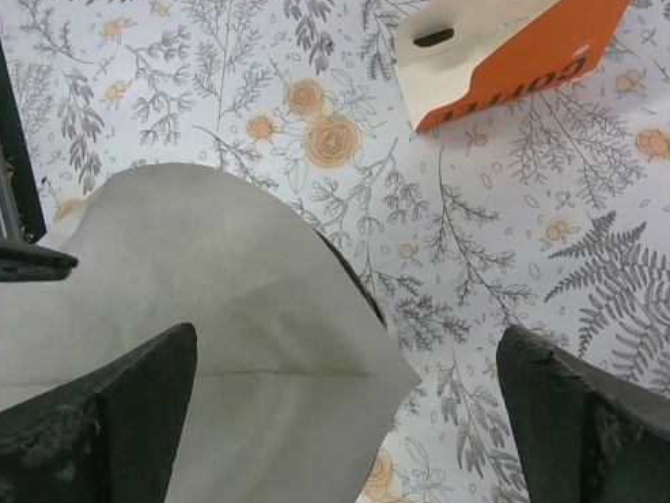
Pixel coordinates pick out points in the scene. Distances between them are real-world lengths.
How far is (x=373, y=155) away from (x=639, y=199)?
173 millimetres

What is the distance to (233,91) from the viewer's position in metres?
0.409

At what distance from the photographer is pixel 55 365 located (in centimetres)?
14.1

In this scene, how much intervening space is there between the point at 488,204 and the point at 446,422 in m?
0.142

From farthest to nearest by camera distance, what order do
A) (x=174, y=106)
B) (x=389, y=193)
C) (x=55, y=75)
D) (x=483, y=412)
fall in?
(x=55, y=75) > (x=174, y=106) > (x=389, y=193) > (x=483, y=412)

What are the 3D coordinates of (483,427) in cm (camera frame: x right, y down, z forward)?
(9.1, 10.8, 31.8)

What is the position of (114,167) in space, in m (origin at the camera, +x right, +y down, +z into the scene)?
(-0.170, -0.064, 0.419)

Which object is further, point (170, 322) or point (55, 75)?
point (55, 75)

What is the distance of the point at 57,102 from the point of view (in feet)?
1.460

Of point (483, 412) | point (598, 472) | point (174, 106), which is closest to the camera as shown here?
point (598, 472)

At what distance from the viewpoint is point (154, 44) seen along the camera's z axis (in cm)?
43.5

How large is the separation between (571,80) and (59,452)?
1.195 ft

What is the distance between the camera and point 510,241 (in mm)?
338

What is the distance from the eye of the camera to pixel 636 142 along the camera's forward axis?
0.333 m

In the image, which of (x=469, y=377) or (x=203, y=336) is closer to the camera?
(x=203, y=336)

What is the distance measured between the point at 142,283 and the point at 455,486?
0.250 meters

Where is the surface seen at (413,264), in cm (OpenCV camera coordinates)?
(5.2, 0.9, 34.9)

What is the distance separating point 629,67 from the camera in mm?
343

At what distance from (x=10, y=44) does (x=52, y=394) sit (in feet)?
1.575

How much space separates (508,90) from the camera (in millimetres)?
328

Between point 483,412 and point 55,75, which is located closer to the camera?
point 483,412

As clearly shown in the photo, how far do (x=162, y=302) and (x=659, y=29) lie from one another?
14.28 inches

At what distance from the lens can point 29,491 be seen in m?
0.073
